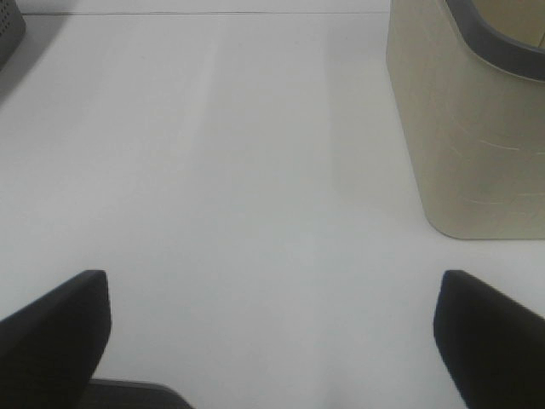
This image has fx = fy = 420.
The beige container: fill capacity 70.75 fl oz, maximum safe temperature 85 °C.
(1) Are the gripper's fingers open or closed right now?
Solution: Open, with nothing between them
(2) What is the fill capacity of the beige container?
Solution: 70.75 fl oz
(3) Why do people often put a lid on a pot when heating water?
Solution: The lid keeps heat and steam in, so the water boils sooner.
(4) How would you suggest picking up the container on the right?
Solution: Grip it gently by its rim and keep it upright while lifting.
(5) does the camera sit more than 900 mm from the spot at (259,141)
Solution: no
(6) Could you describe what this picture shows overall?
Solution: A mostly bare, whitish surface fills the view, with a beige container with a dark rim on the right. A bit of a dark grey object shows in the upper left corner. Black gripper fingers reach in from both sides near the bottom.
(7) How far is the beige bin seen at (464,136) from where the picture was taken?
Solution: 317 mm.
